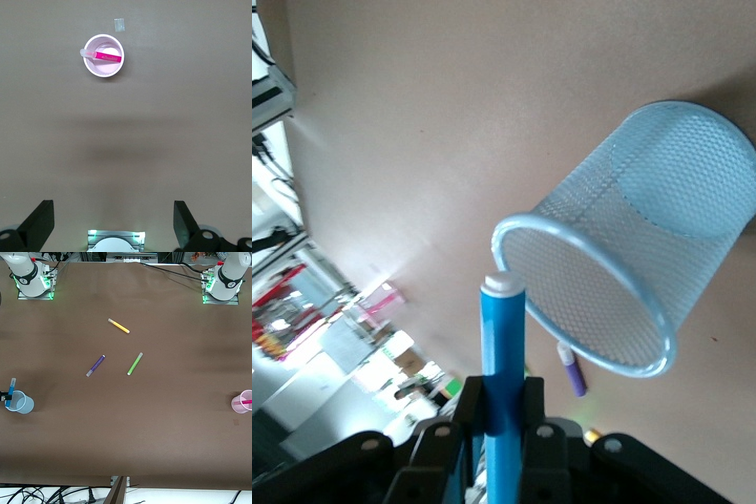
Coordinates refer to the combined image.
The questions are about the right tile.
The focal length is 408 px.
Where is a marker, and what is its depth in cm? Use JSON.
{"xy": [503, 358], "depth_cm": 13.8}
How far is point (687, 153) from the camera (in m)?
0.173
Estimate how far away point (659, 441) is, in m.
0.525
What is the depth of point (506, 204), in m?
0.356
